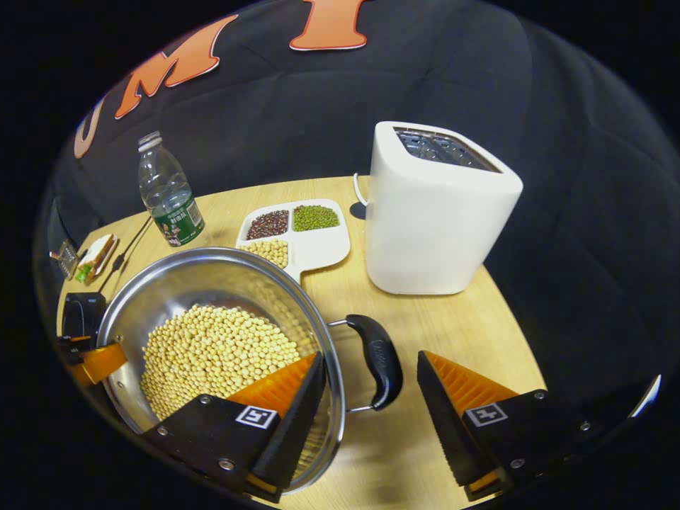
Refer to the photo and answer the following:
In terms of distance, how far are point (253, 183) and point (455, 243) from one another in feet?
1.686

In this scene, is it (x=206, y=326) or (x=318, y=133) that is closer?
(x=206, y=326)

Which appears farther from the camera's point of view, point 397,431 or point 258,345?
point 258,345

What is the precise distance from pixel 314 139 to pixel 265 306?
0.448m

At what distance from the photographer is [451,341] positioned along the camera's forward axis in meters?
0.206

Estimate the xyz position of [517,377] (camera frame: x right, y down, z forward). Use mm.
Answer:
(187, 144, 160)

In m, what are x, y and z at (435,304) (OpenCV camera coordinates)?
(0.108, 0.062, 0.244)

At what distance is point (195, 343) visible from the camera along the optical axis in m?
0.192

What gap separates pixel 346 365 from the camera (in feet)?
0.647

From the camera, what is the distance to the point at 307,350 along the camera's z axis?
0.173 metres

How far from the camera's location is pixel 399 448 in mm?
126

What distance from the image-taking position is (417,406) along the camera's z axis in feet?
0.522

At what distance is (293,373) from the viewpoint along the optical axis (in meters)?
0.108

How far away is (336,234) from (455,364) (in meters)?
0.250

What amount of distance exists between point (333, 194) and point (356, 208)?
0.076 m

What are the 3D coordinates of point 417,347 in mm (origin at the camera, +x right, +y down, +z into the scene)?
(76, 103, 205)

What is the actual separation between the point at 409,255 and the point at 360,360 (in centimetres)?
12.4

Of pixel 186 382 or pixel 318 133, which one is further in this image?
pixel 318 133

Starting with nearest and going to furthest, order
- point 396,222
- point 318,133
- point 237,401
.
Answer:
point 237,401, point 396,222, point 318,133

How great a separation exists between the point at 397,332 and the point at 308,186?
0.383 meters

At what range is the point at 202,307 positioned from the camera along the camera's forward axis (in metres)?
0.227

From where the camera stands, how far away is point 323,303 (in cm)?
25.4

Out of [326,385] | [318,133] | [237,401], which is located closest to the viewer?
[237,401]
